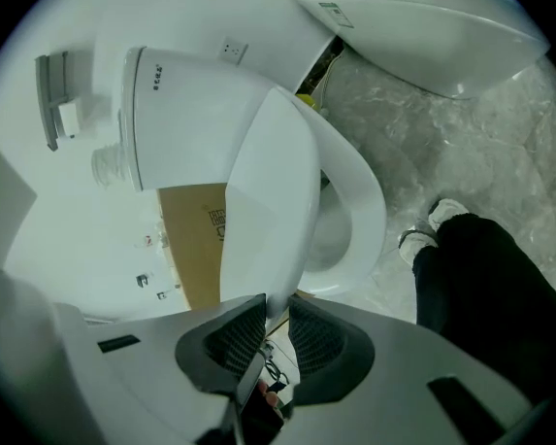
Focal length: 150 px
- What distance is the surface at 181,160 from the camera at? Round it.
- about 33 centimetres
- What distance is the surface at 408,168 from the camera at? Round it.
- about 41 centimetres
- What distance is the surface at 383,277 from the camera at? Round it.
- about 52 centimetres
